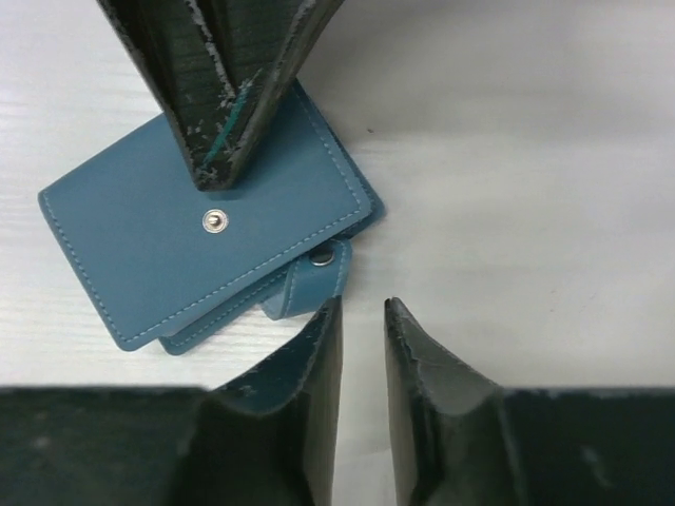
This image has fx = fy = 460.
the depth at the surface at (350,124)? 18.3 cm.
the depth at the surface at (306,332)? 11.0 cm.
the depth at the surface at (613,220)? 17.9 cm.
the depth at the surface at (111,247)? 16.8 cm.
